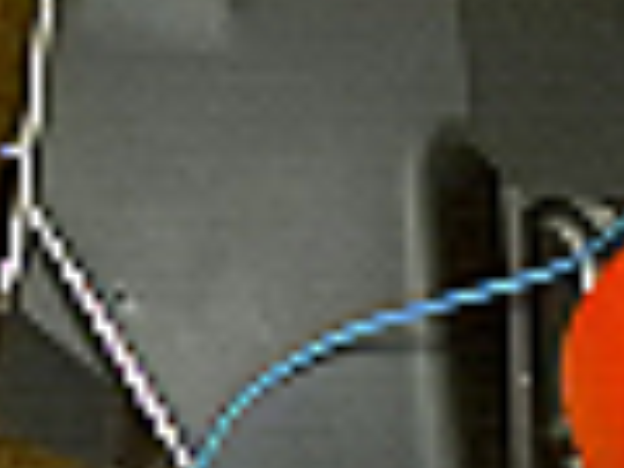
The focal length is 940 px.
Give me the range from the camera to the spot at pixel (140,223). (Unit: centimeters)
44.4 centimetres
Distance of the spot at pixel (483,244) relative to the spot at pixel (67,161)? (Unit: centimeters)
19.7 centimetres
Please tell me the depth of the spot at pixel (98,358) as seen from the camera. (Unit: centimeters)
43.8 centimetres
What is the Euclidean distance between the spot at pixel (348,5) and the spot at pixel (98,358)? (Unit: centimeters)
22.5 centimetres
